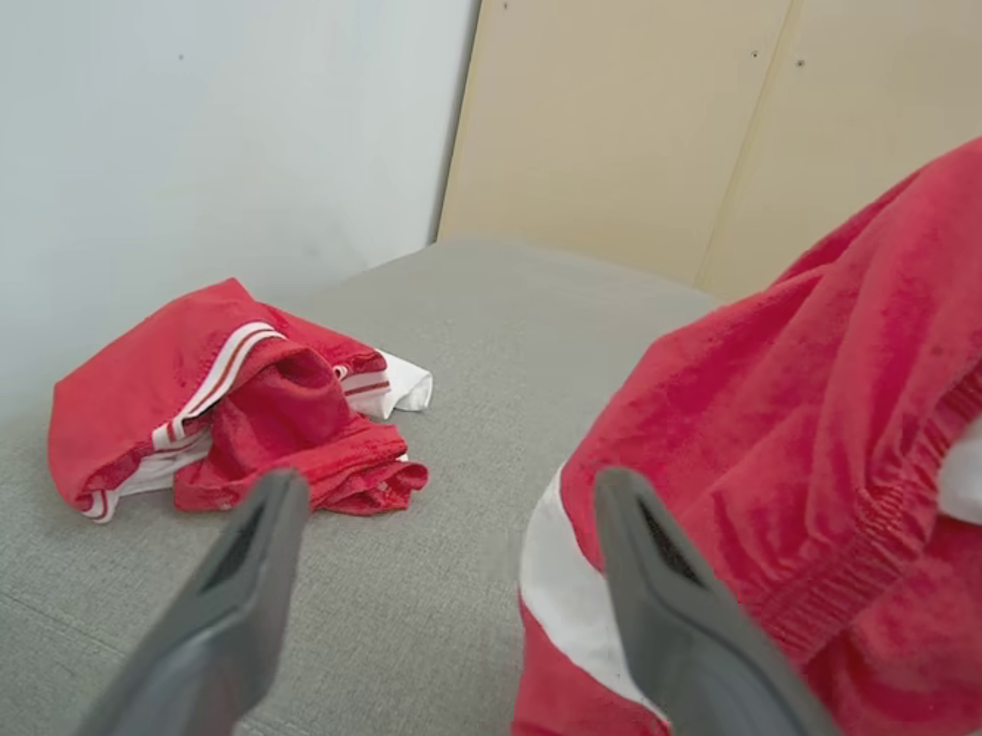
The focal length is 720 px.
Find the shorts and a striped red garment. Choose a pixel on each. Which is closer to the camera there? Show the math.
Shorts: pixel (814, 462), depth ≈ 17.2 cm
Striped red garment: pixel (225, 405), depth ≈ 40.1 cm
Comparison: 17.2 < 40.1
Answer: shorts
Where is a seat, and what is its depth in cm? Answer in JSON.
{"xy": [402, 698], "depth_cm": 33.3}
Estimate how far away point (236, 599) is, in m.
0.081
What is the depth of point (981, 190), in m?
0.166
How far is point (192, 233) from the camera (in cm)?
90.2
